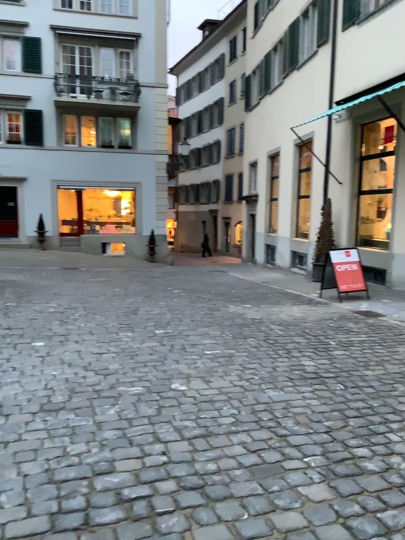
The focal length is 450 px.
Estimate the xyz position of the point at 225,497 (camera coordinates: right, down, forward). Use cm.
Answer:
(11, 109, 210)

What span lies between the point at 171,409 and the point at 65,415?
0.69m

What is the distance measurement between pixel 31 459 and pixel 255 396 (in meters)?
1.65

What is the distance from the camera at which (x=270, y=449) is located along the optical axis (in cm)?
256

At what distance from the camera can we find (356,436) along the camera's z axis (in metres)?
2.77

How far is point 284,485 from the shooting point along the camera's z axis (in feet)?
7.27

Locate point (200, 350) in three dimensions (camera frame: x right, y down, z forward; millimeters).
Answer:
(-13, 869, 4527)

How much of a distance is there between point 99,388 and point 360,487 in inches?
76.7

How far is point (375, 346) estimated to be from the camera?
486cm

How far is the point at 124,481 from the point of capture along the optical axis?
2.18m

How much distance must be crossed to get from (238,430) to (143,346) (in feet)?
6.46

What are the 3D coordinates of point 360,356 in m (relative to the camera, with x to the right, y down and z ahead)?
(1.59, 0.92, 4.48)

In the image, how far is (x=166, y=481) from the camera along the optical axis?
2.20m

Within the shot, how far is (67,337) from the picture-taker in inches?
185

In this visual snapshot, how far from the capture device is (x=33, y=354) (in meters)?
4.09

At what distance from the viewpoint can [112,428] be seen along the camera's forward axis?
2.74 m
